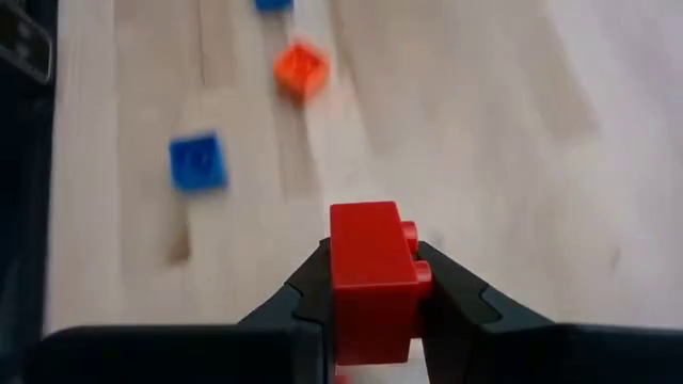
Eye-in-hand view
Q: Verify: the spot at pixel (398, 239) has smaller depth from the camera than the spot at pixel (18, 61).
A: Yes
Q: So how far away from us is the spot at pixel (393, 124) in this picture?
A: About 27.1 centimetres from the camera.
Q: how far away is the spot at pixel (523, 213) from the camera in this shot
A: I'd estimate 25.4 centimetres.
